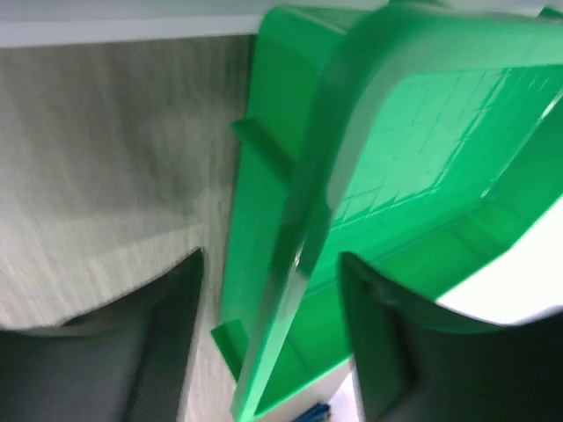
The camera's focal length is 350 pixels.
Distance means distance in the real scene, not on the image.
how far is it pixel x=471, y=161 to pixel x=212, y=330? Somewhere around 27 cm.
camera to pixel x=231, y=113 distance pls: Maybe 14 cm.
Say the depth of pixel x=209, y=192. Its depth is about 16 cm.
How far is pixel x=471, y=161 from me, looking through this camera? Roughly 31 cm.
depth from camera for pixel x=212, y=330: Approximately 22 cm.
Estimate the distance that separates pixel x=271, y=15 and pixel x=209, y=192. Looks like 8 cm.
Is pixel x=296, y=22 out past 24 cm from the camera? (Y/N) N
